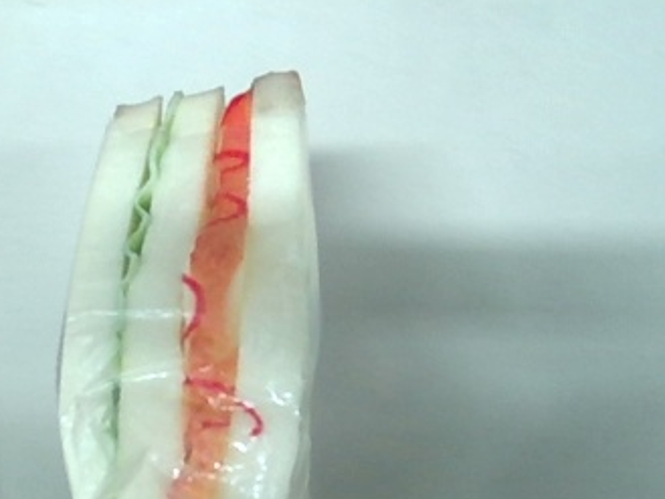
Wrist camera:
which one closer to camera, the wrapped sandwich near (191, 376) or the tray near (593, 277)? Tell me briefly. The wrapped sandwich, I think.
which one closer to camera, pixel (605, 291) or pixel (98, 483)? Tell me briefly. Pixel (98, 483), I think.
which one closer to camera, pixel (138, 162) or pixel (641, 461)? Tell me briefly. Pixel (138, 162), I think.
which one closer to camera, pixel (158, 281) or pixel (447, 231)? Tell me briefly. Pixel (158, 281), I think.
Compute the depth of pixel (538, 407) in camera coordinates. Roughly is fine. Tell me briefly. Somewhere near 312 millimeters.
